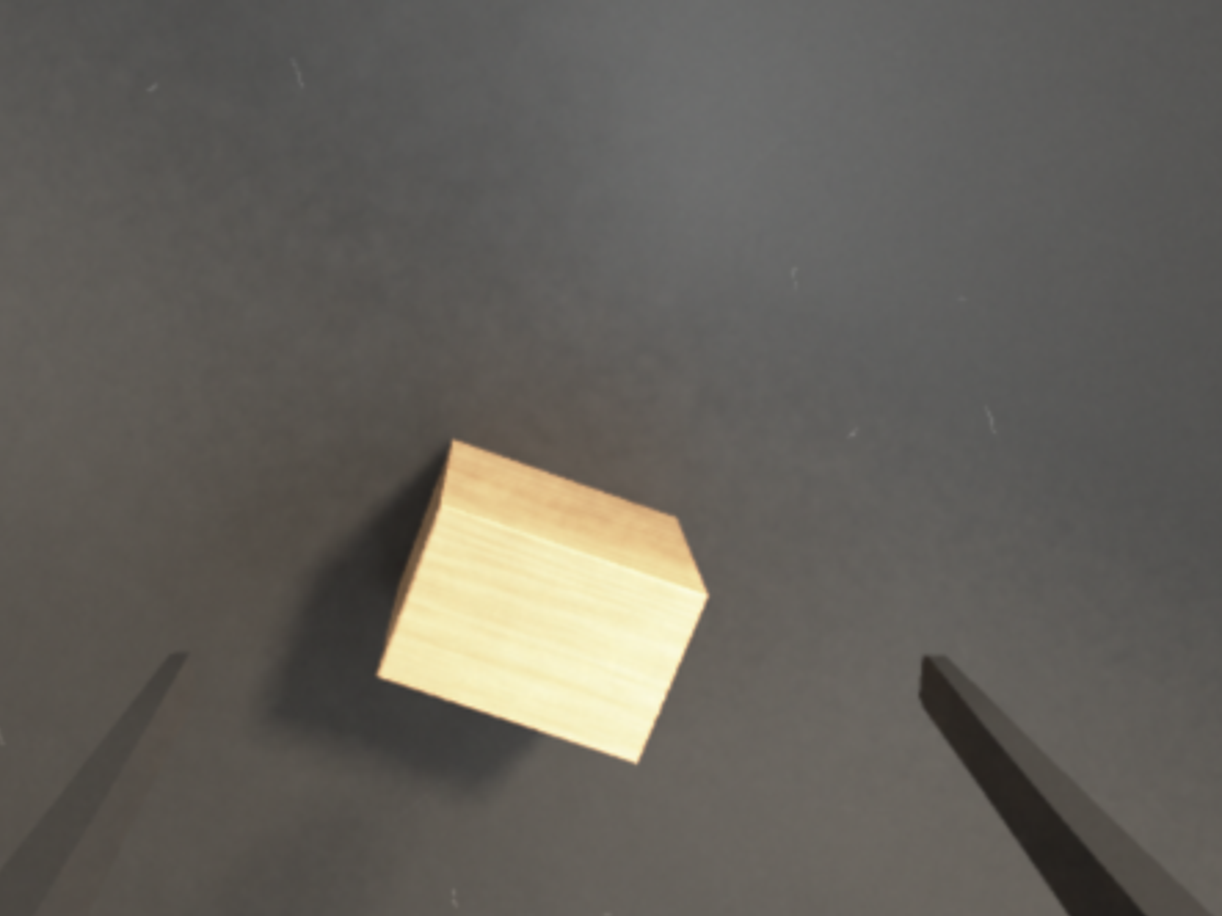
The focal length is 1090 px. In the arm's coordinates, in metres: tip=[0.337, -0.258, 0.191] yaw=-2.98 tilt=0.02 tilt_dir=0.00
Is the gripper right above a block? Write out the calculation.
Block: pixel (544, 602)
Where the gripper would land: (541, 432)
Offset right in the picture ≈ 0.000 m
Offset up in the picture ≈ -0.023 m
Picture right, in the arm's axes = (cos(yaw), sin(yaw)) = (cos(-2.98), sin(-2.98)) = (-0.987, -0.161)
Picture up, in the arm's axes = (-sin(yaw), cos(yaw)) = (0.161, -0.987)
Move = offset right · picture right + offset up · picture up = 0.000 · (-0.987, -0.161) + (-0.023) · (0.161, -0.987) = (-0.004, 0.023) m
Target = tip + move = (0.337, -0.258) + (-0.004, 0.023) = (0.333, -0.235) m
Length of the move = √((-0.004)² + 0.023²) = 0.023 m
Lined up (within 0.02 m)? 0.023 ≥ 0.02, so no
